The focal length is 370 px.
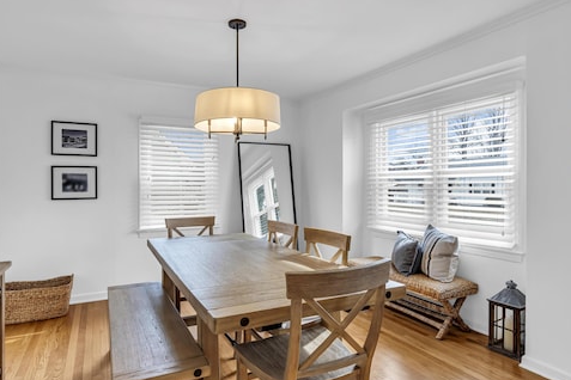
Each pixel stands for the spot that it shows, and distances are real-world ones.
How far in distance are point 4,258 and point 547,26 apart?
4.84 m

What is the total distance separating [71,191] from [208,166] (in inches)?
59.7

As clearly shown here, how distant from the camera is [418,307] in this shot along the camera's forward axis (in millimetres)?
3463

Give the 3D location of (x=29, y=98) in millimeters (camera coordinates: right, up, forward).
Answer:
(-2543, 907, 3530)

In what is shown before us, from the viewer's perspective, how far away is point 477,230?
10.9ft

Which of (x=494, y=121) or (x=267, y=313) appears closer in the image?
(x=267, y=313)

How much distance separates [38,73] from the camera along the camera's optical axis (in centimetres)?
358

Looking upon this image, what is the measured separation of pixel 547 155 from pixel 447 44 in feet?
3.92

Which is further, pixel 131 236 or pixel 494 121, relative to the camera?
pixel 131 236

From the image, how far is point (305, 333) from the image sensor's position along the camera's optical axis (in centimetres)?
201

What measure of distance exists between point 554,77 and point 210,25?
2.33 meters

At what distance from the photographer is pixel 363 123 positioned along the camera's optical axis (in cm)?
447

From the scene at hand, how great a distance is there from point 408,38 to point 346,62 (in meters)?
0.68

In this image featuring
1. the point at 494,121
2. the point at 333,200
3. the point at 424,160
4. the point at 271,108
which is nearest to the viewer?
the point at 271,108

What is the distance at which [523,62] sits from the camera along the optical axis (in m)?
2.83

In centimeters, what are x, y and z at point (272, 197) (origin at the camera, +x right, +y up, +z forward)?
(-18, -10, 479)

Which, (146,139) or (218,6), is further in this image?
(146,139)

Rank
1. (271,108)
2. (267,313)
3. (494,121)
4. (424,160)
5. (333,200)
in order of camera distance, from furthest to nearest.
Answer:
(333,200) → (424,160) → (494,121) → (271,108) → (267,313)

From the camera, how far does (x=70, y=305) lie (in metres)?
3.67

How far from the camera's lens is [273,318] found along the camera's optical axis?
149 centimetres

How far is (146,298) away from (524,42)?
312cm

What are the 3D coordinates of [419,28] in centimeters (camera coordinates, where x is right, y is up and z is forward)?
(98, 120, 284)

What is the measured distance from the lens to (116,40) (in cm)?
288
